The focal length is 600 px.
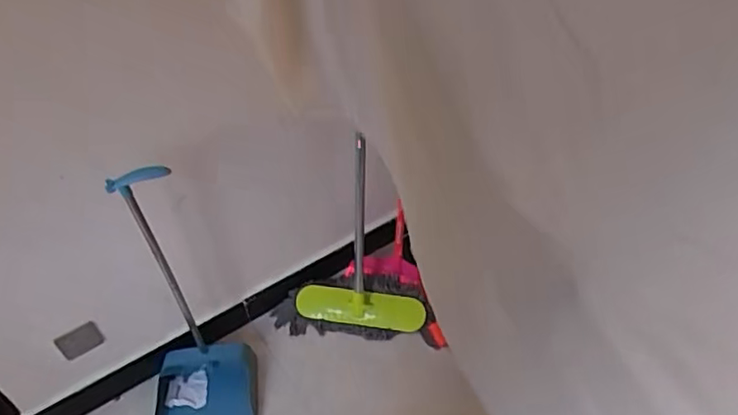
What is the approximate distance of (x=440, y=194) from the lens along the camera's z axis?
1.002 m

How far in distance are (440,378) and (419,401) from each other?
73 millimetres

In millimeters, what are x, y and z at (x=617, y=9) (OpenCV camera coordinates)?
(240, -190, 573)

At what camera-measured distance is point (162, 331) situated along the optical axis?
133.5cm

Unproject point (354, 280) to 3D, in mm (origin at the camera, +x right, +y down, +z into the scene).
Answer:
(-40, 196, 1602)

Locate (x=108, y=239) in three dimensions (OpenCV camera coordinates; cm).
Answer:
(-49.6, 6.1, 115.1)

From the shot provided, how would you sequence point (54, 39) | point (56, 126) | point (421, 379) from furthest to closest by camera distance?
point (421, 379), point (56, 126), point (54, 39)

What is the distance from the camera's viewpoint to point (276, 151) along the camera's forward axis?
4.201 ft

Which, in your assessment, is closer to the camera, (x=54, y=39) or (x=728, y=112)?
(x=728, y=112)

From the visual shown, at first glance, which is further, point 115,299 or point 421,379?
point 421,379

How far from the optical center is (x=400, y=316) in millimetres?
1514

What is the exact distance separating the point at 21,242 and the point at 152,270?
241 millimetres

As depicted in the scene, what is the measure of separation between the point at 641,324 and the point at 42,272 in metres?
1.101

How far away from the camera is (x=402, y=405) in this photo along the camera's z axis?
1.426 meters

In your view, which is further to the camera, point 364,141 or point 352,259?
point 352,259

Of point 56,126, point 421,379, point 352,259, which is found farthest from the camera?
point 352,259

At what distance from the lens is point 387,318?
1520 millimetres

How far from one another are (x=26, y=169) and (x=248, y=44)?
1.444 ft

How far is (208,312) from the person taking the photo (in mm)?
1410

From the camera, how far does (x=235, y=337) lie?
153.6cm

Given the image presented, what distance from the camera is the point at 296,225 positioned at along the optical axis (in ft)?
4.853

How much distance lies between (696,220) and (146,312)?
1.113m

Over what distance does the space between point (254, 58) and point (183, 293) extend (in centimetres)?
54.7
